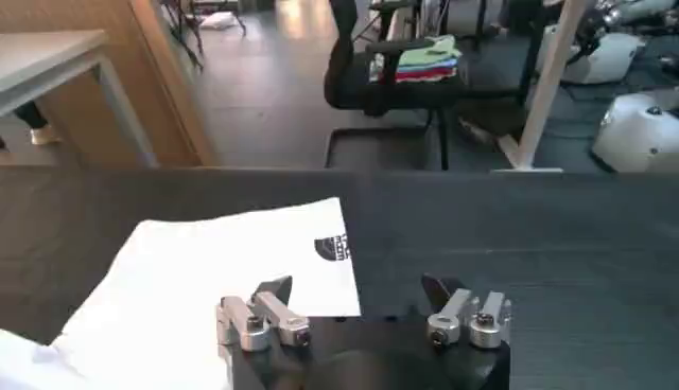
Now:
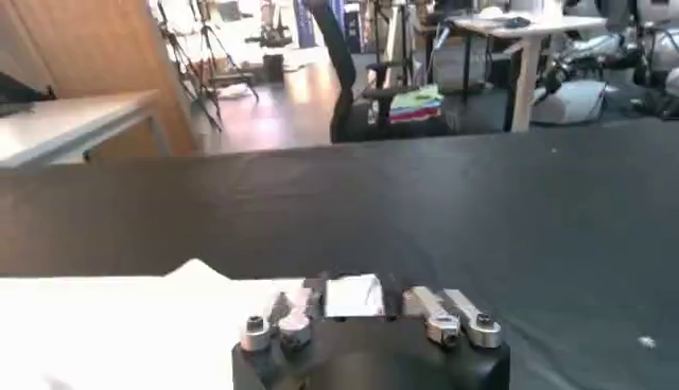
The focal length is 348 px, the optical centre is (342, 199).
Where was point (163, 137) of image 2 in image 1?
[118, 92]
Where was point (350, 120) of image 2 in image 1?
[349, 75]
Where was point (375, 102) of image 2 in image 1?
[378, 54]
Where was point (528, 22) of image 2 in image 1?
out of view
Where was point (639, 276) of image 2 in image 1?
out of view
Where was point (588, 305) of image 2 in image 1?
out of view
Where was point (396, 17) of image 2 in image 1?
out of view
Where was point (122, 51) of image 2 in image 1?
out of view
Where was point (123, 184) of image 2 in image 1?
out of view
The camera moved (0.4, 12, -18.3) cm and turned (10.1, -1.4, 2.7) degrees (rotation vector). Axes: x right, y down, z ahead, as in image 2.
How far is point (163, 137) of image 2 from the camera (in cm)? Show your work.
In image 1: (118, 92)
Lens distortion: small
Corrected for the turn = (118, 92) rotated by (-10.1, 1.4, -2.7) degrees = (134, 167)
Shift in y = 167 - 137 = 30 px
Pixels from centre = 167 - 199 = -32 px
Depth = (focal length · move down - pixels from centre · move ahead) / shift = (348 · 12 - (-32) · (-18.3)) / 30 = (4176 - 585.6) / 30 = 3590.4 / 30 = 119.7 cm
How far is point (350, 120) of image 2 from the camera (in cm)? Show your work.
In image 1: (349, 75)
Lens distortion: small
Corrected for the turn = (349, 75) rotated by (-10.1, 1.4, -2.7) degrees = (353, 140)
Shift in y = 140 - 120 = 20 px
Pixels from centre = 140 - 199 = -59 px
Depth = (focal length · move down - pixels from centre · move ahead) / shift = (348 · 12 - (-59) · (-18.3)) / 20 = (4176 - 1079.7) / 20 = 3096.3 / 20 = 154.8 cm
